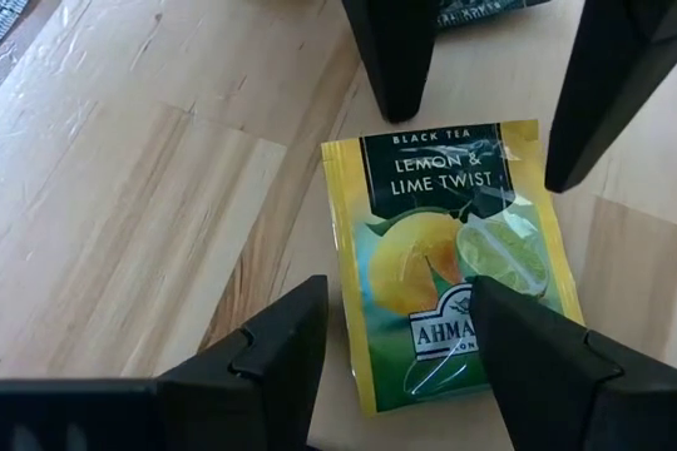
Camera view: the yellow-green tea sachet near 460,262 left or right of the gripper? The answer is right.
